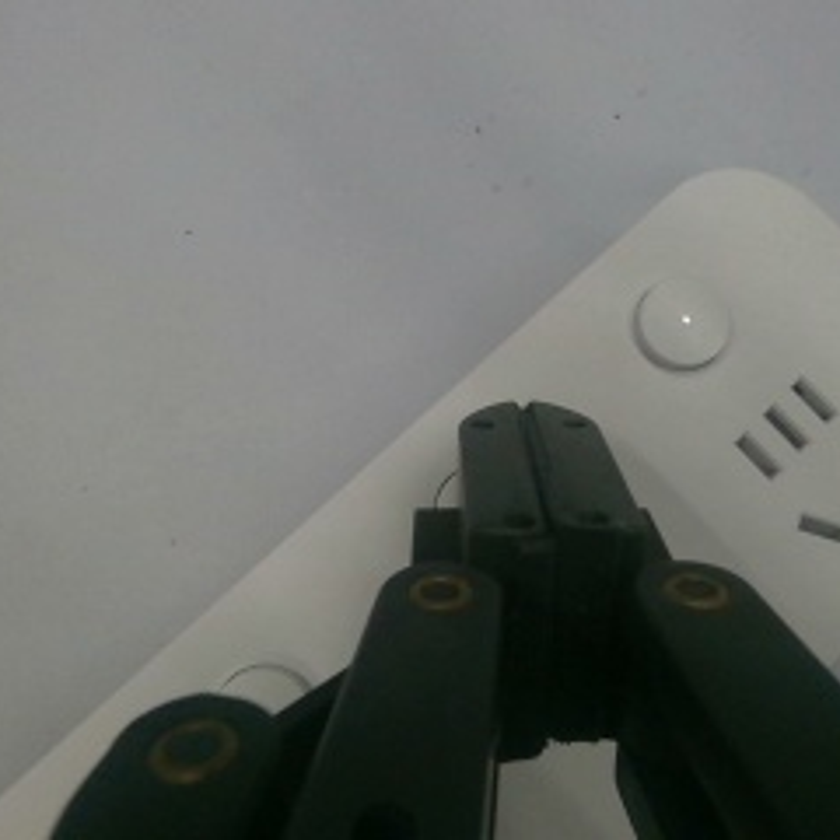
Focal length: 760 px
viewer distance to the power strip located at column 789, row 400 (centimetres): 11.9
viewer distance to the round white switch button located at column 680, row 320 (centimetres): 11.9
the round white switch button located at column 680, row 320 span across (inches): 0.6
